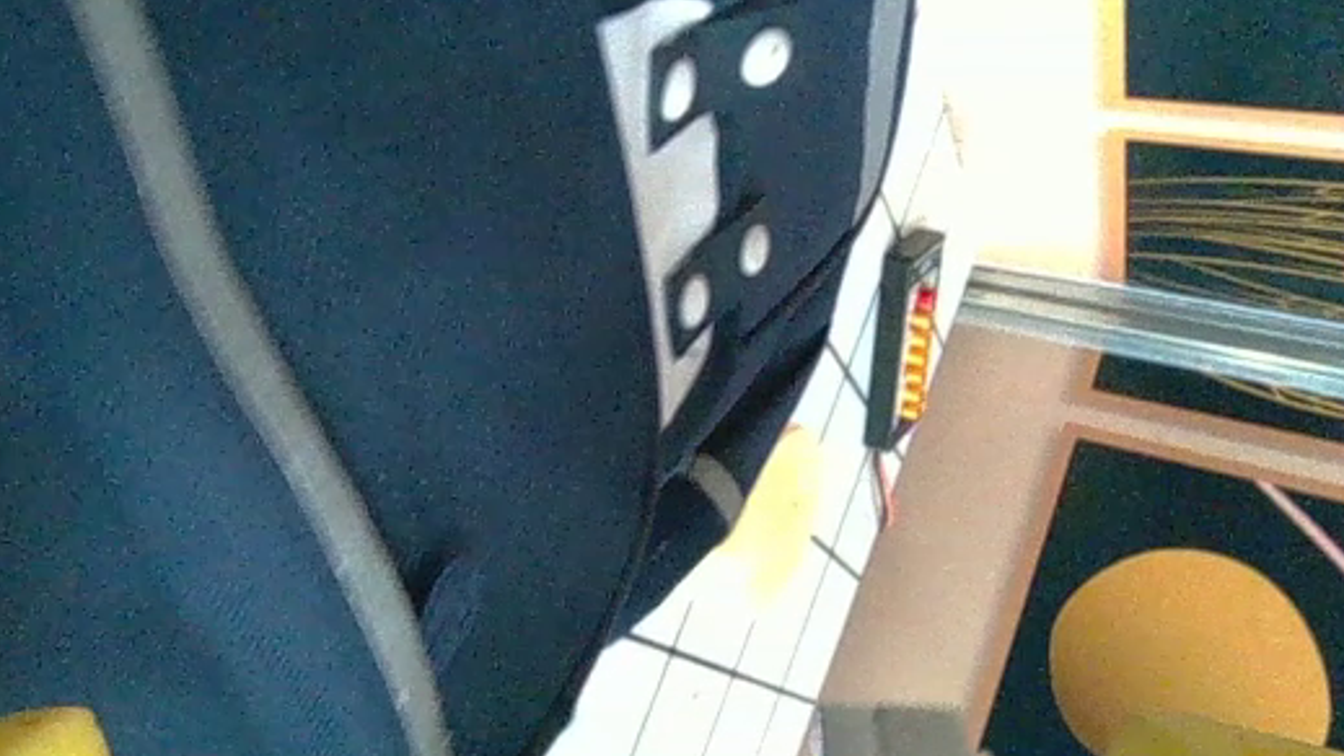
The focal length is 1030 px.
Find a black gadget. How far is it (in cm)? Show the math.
Pixel: (902, 330)
Edge pixels: (893, 445), (916, 229)
Size in the image = sqrt((916 - 893)^2 + (445 - 229)^2) = 217 px
True size: about 14.9 cm
Distance from the camera = focal length * true size / size in the image = 1030 * 14.9 / 217 = 70.7 cm
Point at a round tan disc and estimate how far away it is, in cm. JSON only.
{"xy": [778, 498], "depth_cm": 51.1}
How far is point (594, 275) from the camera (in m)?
0.217
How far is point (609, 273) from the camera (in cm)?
22.3
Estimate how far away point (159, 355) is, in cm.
12.9
